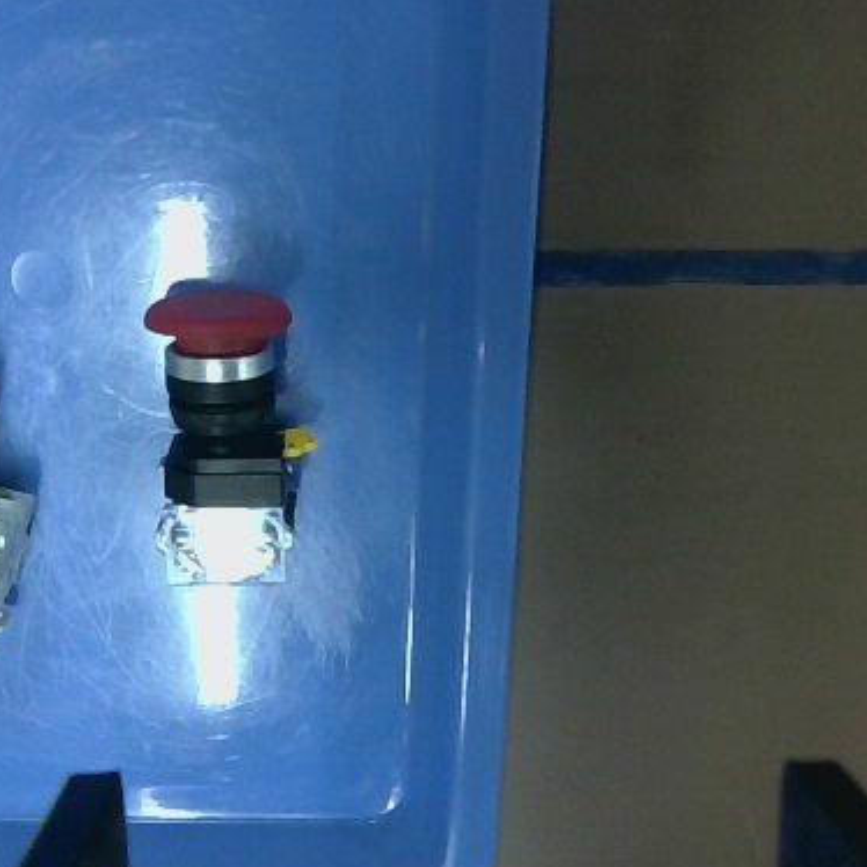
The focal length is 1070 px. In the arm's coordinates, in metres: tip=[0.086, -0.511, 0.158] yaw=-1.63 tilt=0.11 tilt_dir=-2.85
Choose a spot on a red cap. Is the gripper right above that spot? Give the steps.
Red cap: pixel (212, 321)
Spot straight below the gripper: (385, 484)
Error right in the picture ≈ -0.044 m
Error up in the picture ≈ 0.053 m
Picture right, in the arm's axes = (cos(yaw), sin(yaw)) = (cos(-1.63), sin(-1.63)) = (-0.059, -0.998)
Picture up, in the arm's axes = (-sin(yaw), cos(yaw)) = (0.998, -0.059)
Move = error right · picture right + error up · picture up = -0.044 · (-0.059, -0.998) + 0.053 · (0.998, -0.059) = (0.055, 0.041) m
Goal = tip + move = (0.086, -0.511) + (0.055, 0.041) = (0.141, -0.470) m
Length of the move = √(0.055² + 0.041²) = 0.069 m
Lined up (within 0.02 m)? 0.069 ≥ 0.02, so no
